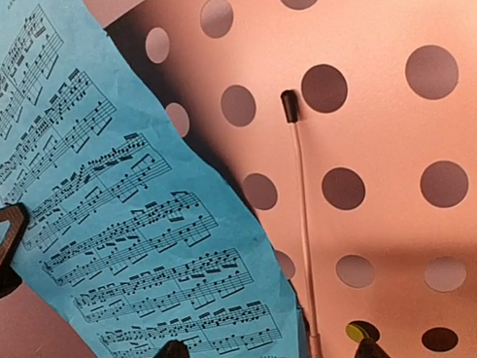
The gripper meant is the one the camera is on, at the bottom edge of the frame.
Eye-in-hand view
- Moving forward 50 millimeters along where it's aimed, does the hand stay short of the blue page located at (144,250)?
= yes
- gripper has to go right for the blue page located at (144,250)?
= no
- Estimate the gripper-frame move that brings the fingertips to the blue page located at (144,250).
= 77 millimeters left, 31 millimeters down, 96 millimeters forward
